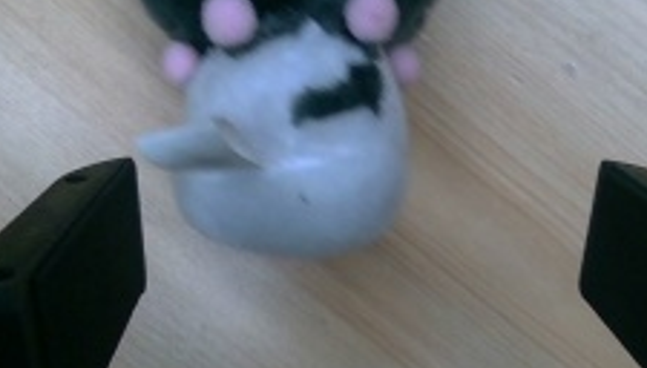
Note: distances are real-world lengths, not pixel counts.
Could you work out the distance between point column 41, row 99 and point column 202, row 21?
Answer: 7.3 centimeters
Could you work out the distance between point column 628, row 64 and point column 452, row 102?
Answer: 4.7 centimeters
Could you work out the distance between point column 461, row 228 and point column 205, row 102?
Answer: 8.3 centimeters
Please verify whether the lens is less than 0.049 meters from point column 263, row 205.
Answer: No
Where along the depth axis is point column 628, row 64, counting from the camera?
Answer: 16.4 centimeters
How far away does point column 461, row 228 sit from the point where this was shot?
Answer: 17.0 centimeters
